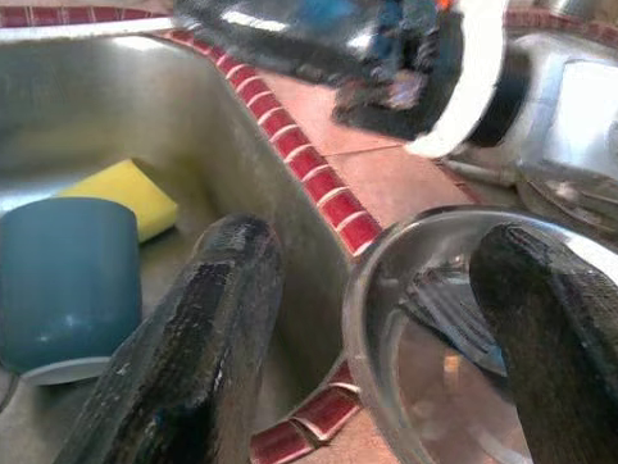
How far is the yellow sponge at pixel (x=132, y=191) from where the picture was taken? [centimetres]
around 41.1 centimetres
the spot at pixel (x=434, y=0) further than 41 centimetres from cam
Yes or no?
no
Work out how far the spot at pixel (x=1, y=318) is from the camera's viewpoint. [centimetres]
around 30.2 centimetres
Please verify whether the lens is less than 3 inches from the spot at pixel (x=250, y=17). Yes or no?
no
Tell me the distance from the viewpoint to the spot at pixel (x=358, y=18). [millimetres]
around 156 millimetres
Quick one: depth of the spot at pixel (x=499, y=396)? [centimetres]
around 17.9 centimetres
